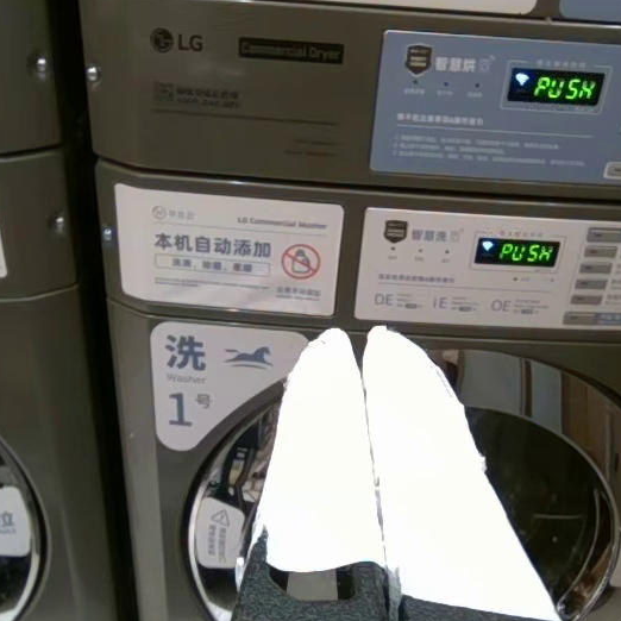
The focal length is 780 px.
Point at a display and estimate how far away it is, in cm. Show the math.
Pixel: (538, 85)
Edges: (509, 84), (601, 90)
Size in pixels = √((601 - 509)² + (90 - 84)²) = 92 px
Physical size ≈ 6.8 cm
Distance from the camera = focal length · physical size / size in pixels = 780 · 6.8 / 92 = 57.7 cm
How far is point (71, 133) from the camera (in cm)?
63.8
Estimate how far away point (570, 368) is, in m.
0.70
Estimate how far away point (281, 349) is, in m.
0.69
